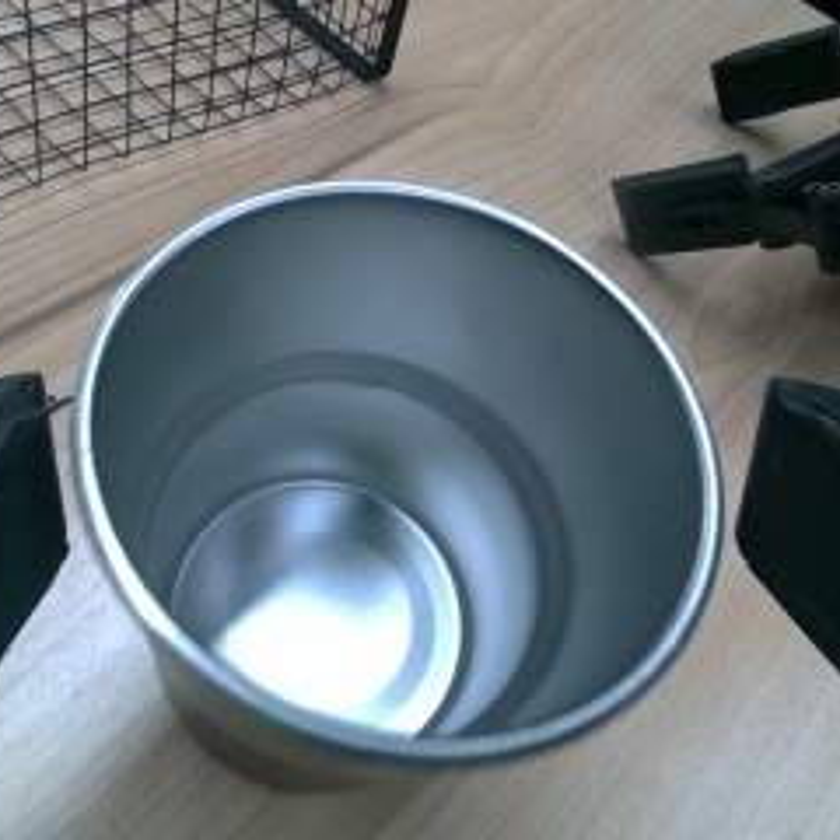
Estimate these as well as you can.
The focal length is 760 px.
<question>What's the grasp width for the steel cup? No need to be exact.</question>
<answer>roughly 7 centimeters</answer>
<question>What's the range from the camera to the steel cup? No need to be exact.</question>
<answer>Somewhere near 15 centimeters.</answer>
